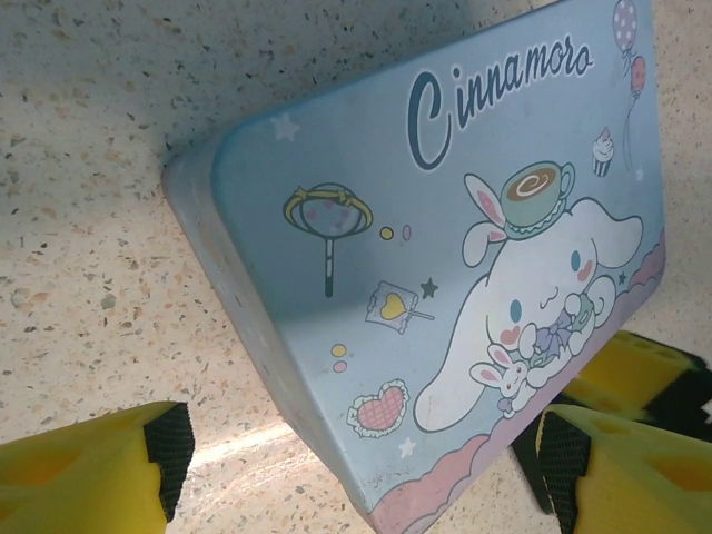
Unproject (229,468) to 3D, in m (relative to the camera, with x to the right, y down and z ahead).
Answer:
(-0.051, 0.083, 0.175)

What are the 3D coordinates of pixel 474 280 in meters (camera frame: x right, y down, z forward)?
(0.035, 0.004, 0.126)

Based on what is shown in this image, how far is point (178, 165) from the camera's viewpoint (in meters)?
0.125

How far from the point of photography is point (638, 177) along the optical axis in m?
0.168

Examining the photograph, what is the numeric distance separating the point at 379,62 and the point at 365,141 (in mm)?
104

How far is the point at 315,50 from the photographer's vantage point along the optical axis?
169 mm

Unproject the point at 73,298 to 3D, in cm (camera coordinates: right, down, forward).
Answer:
(-9.0, 1.0, 13.7)

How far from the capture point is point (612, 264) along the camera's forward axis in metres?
0.169

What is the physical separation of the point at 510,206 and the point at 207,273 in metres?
0.104

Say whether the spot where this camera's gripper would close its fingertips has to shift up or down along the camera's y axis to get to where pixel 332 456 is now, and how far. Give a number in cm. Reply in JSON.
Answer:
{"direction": "down", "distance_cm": 1.8}

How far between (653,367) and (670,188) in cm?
19.9

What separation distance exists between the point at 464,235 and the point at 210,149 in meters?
0.070

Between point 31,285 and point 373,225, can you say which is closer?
point 373,225

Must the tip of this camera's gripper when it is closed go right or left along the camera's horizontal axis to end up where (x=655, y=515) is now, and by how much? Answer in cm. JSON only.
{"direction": "right", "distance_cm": 3.9}

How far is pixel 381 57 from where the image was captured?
186mm

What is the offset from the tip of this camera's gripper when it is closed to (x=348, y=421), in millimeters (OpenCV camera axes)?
(-3, 5, 17)

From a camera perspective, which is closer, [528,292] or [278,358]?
[278,358]

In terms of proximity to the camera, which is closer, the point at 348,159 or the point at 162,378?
the point at 348,159

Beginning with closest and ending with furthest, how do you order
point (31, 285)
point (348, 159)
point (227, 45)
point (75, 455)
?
point (75, 455), point (348, 159), point (31, 285), point (227, 45)

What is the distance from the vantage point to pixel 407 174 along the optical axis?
0.108 meters

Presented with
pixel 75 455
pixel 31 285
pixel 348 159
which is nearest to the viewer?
pixel 75 455

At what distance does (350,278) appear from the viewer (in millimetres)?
103

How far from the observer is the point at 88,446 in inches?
2.77

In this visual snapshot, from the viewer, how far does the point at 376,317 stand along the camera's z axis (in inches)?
4.29

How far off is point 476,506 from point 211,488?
17.6 cm

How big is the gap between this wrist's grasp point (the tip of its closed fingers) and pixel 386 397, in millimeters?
23
